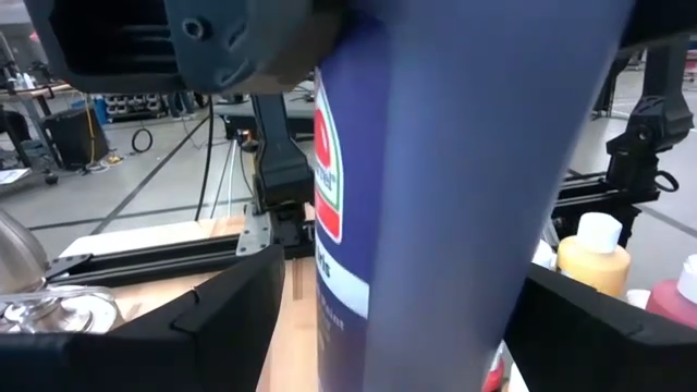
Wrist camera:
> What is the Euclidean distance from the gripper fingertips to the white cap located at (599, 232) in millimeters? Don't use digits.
Two hundred thirty-nine millimetres.
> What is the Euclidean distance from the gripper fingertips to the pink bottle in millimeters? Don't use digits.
Two hundred thirty-two millimetres.
